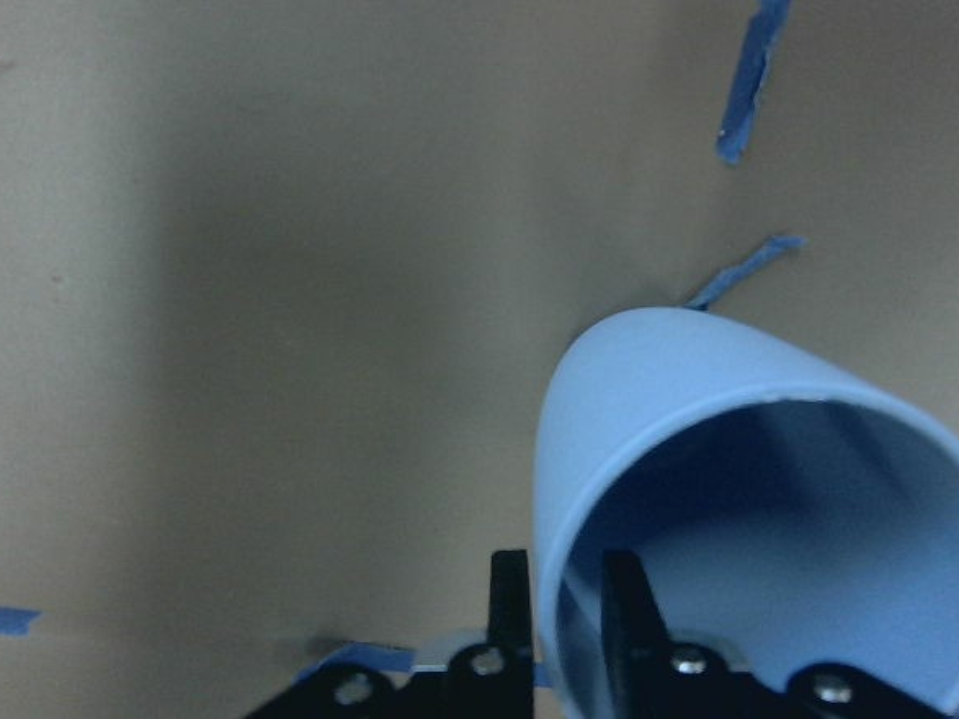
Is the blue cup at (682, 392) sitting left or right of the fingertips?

Right

